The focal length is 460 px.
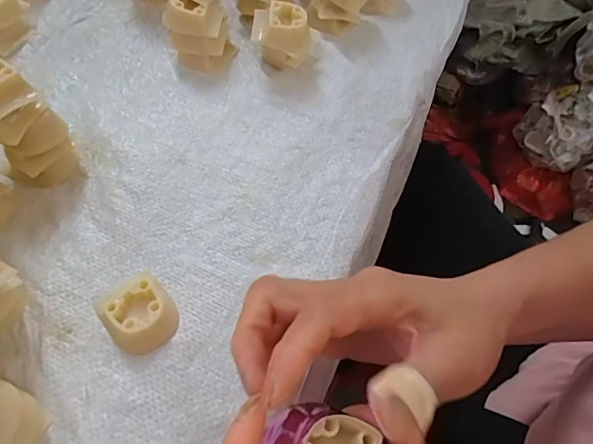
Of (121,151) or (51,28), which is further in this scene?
(51,28)

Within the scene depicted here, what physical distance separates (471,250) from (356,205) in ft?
2.72

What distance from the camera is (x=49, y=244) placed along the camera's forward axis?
0.29m

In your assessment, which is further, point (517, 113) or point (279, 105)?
point (517, 113)

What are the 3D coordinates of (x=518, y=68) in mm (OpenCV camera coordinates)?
(564, -391, 1167)

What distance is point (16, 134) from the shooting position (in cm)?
27.4

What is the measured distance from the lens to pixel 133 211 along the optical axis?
30.7 centimetres

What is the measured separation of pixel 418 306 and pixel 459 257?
92.1cm

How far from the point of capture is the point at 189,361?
26.2cm

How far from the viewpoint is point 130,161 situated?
0.33m

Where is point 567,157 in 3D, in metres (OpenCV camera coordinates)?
(0.639, -0.153, 1.092)

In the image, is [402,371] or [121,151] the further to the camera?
[121,151]

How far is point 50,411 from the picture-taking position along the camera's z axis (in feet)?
0.81

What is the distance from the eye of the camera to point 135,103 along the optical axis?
1.164 feet

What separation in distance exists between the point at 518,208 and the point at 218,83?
3.419ft

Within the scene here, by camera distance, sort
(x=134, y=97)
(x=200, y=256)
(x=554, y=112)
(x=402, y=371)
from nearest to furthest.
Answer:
(x=402, y=371) < (x=200, y=256) < (x=134, y=97) < (x=554, y=112)

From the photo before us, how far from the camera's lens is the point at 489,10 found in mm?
1024

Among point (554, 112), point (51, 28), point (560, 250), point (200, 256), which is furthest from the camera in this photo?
point (554, 112)

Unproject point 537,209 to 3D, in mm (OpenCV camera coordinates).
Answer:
(612, -33, 1179)

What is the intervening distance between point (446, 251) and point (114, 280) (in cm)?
90.6

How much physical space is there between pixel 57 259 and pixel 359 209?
19.9 centimetres

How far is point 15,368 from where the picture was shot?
25.5 cm

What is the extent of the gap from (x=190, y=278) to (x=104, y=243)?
63 millimetres
